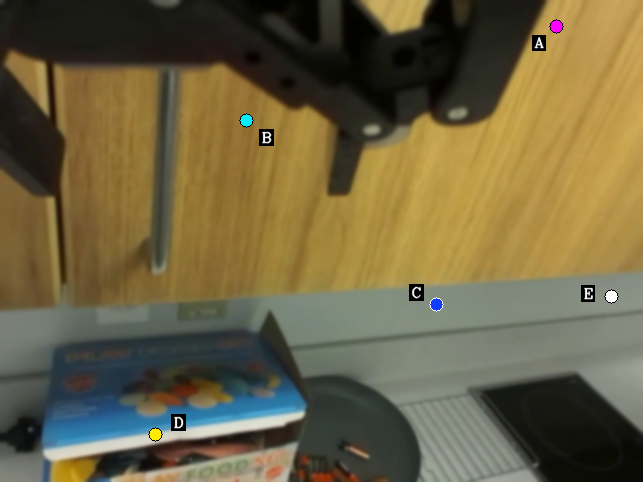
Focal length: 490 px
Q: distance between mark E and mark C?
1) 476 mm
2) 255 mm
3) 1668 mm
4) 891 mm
1
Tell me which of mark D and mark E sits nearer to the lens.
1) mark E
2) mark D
2
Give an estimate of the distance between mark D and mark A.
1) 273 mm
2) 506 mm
2
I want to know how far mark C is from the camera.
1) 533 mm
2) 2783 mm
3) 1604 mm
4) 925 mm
4
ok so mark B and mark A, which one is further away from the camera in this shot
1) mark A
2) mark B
1
